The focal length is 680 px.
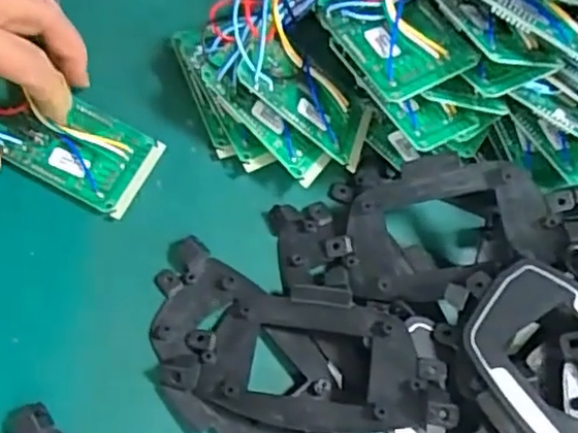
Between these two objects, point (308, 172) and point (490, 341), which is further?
point (308, 172)

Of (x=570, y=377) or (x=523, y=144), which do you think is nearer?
(x=570, y=377)

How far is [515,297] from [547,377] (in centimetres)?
3.9

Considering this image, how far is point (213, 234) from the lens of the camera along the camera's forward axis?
35.1 cm

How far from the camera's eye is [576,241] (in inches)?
12.90

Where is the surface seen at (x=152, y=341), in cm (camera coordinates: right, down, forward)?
(-6.6, 6.1, 32.5)

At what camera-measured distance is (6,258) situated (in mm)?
327

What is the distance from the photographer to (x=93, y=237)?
0.340 metres

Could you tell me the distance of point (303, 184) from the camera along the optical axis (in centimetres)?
36.2

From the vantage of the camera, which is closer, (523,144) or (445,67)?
(445,67)

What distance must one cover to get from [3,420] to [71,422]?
31mm

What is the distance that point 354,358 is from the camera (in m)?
0.338

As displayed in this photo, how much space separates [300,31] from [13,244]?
0.192 metres

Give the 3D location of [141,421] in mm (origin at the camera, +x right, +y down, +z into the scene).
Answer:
(-69, 96, 311)

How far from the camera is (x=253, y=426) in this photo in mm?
312

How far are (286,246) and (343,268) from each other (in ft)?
0.109

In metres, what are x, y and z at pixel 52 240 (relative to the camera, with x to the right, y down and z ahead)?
(-0.119, 0.012, 0.335)

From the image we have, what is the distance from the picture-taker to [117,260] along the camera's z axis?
0.339 meters

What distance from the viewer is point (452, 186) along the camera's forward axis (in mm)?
351

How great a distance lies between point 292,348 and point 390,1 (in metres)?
0.175

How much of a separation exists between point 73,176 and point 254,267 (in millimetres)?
104
